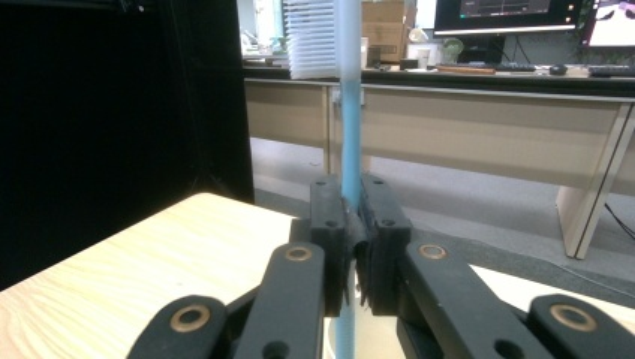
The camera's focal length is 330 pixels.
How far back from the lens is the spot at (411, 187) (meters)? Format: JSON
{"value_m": 2.008}

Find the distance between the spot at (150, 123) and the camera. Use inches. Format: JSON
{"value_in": 53.2}

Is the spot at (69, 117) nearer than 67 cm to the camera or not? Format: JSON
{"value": false}

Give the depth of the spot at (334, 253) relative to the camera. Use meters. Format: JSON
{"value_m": 0.080}

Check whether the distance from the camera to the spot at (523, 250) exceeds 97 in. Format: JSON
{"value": false}

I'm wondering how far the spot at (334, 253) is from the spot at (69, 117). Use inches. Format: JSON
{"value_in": 54.3}

